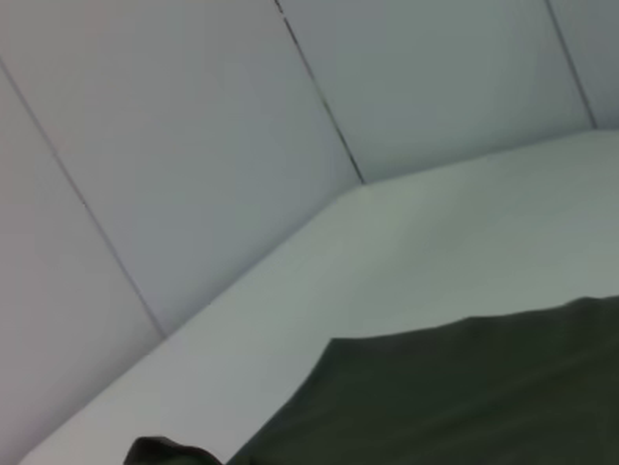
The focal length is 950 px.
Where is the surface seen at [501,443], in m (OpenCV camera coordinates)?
(0.115, 0.127, 0.565)

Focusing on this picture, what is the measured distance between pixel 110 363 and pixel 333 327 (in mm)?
309

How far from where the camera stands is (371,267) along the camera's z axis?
987 mm

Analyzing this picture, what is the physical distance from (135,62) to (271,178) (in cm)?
23.0

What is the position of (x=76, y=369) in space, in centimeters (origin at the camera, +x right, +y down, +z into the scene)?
(-24.6, 14.6, 104.3)

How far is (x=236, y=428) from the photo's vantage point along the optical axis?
0.786m

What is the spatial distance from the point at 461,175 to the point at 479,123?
68 mm

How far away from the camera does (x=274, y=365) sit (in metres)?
0.868

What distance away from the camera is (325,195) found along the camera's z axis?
1.304 m

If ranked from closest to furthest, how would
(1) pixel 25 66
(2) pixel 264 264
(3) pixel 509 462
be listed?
(3) pixel 509 462 < (1) pixel 25 66 < (2) pixel 264 264

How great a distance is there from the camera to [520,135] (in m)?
1.112

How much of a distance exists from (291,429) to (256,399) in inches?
3.73

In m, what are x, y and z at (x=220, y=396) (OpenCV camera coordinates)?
(-0.079, 0.147, 0.867)

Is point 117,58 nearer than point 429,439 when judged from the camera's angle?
No

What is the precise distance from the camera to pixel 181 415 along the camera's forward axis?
0.872 m

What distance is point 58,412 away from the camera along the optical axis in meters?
1.026

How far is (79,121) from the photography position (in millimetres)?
1063

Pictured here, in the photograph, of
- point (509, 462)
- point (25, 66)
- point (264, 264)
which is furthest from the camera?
point (264, 264)

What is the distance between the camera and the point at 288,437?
71.5 cm

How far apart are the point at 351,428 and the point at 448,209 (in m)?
0.415

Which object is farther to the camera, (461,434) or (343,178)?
(343,178)

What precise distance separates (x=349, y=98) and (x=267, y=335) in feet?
1.419

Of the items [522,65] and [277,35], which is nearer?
[522,65]
